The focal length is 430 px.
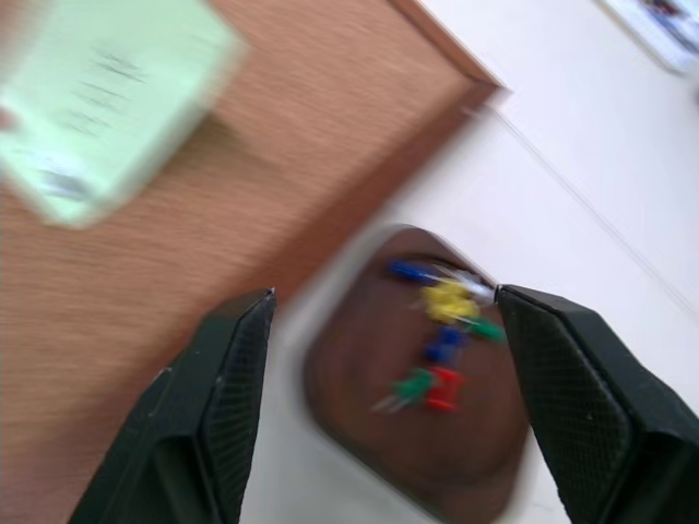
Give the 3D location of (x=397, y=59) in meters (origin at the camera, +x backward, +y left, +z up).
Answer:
(-0.222, -0.028, 0.106)

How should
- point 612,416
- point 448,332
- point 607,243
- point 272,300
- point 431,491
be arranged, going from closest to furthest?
point 612,416, point 272,300, point 431,491, point 448,332, point 607,243

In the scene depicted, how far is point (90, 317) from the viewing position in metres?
0.115

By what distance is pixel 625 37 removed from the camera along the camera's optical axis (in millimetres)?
426

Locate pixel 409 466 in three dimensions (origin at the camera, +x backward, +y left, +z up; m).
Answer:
(-0.140, -0.022, -0.067)

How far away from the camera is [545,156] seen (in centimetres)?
26.6

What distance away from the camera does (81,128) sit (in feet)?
0.442

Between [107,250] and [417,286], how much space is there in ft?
0.355

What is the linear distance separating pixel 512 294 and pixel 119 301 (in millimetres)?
104

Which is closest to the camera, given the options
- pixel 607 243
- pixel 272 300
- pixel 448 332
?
pixel 272 300

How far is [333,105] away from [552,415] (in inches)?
6.03

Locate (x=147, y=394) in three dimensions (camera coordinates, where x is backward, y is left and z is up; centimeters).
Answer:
(-6.4, 2.9, -2.0)

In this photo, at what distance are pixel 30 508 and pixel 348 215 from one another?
12.5 cm

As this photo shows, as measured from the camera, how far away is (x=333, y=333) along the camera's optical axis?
5.70 inches

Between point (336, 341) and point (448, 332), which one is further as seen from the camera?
point (448, 332)

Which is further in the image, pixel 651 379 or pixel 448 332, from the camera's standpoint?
pixel 448 332

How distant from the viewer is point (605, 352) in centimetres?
6.9

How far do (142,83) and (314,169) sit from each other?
6.7 centimetres

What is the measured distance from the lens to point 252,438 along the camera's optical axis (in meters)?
0.082

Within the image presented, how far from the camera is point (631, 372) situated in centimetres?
6.5

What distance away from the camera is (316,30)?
204mm

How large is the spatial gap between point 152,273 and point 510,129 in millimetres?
222

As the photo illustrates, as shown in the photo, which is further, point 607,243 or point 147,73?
point 607,243
